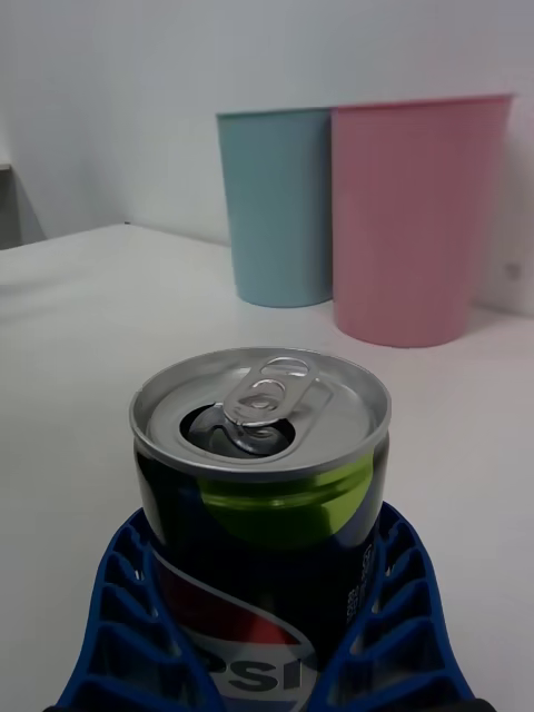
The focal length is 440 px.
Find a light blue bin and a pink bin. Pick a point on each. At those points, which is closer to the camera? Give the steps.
Light blue bin: pixel (277, 181), depth ≈ 47.6 cm
Pink bin: pixel (412, 206), depth ≈ 37.9 cm
Compare the depths: 37.9 < 47.6
Answer: pink bin
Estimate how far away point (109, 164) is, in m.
1.006
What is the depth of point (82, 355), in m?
0.469
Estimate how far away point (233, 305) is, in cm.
57.1
